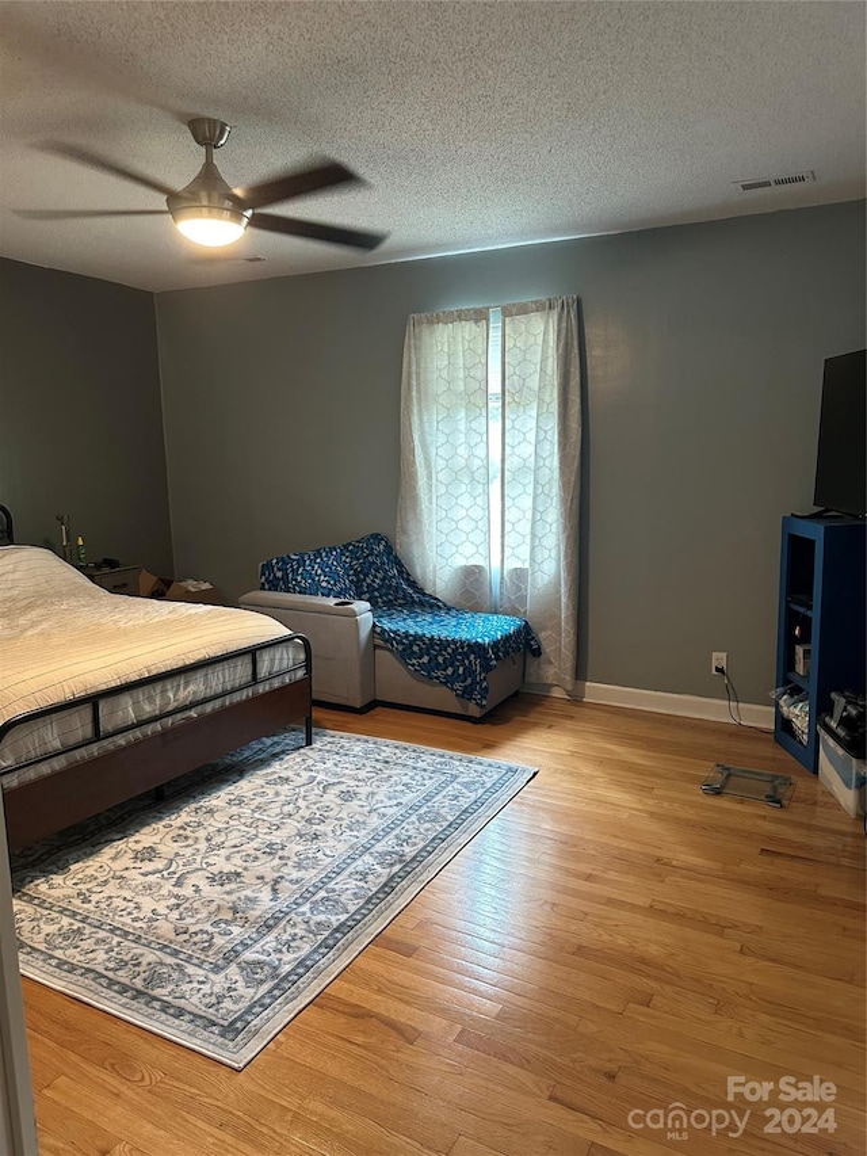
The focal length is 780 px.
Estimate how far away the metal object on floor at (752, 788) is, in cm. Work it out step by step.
Opposite edges: (705, 777), (791, 793)
Real span ≈ 37.1 cm
Span in pixels = sqrt((791 - 705)^2 + (793 - 777)^2) = 87 px
Depth = focal length * real span / span in pixels = 780 * 37.1 / 87 = 332.6 cm
